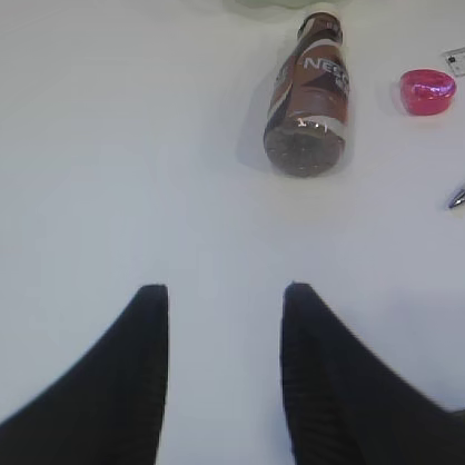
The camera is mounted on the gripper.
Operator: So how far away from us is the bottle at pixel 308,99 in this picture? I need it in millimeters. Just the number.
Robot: 380
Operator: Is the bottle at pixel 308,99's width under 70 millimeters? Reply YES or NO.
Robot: YES
